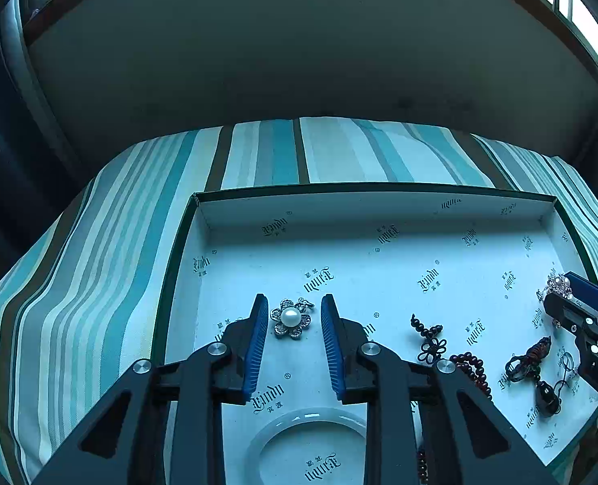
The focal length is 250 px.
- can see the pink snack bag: No
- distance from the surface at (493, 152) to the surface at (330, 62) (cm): 34.9
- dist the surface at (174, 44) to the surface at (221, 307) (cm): 50.5
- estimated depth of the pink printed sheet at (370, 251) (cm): Not in the image
